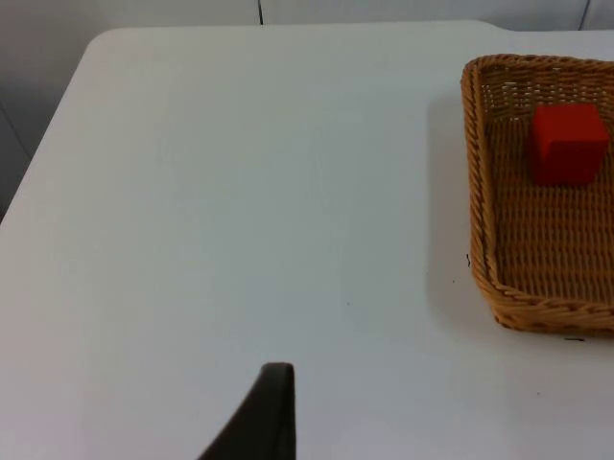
pixel (59, 217) depth (from camera) - 52.7 cm.
distant one of pixel (41, 419), pixel (551, 82) - Pixel (551, 82).
Distance (pixel (230, 134), pixel (143, 138)) - 8.7 cm.
pixel (143, 138) depth (from camera) - 59.4 cm.
depth at pixel (230, 134) - 59.5 cm.
pixel (314, 95) camera distance - 63.4 cm.
